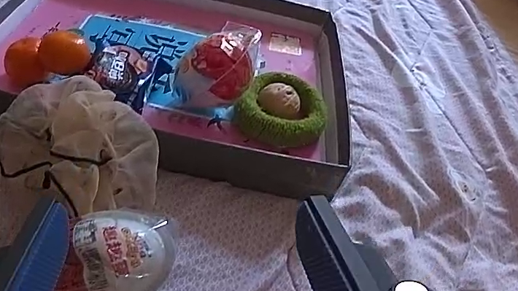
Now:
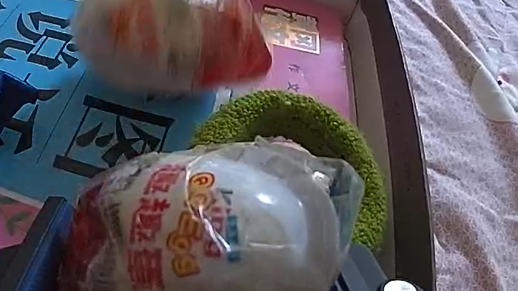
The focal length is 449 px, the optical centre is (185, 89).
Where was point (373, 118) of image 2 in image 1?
[327, 83]
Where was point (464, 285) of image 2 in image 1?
[378, 153]
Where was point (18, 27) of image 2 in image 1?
[147, 41]
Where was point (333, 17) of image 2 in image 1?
[309, 37]
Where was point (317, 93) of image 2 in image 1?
[299, 72]
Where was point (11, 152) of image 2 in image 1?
[162, 93]
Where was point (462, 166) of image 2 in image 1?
[380, 107]
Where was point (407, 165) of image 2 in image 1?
[340, 94]
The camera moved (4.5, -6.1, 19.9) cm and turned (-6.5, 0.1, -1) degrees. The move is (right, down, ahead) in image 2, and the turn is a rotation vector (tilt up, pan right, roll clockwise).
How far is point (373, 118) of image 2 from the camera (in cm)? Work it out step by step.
Same point in image 1: (327, 83)
Lens distortion: too large to triangulate
Estimated depth ≈ 18.2 cm
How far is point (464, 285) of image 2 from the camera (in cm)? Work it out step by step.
Same point in image 1: (378, 153)
Lens distortion: too large to triangulate
Estimated depth ≈ 13.8 cm
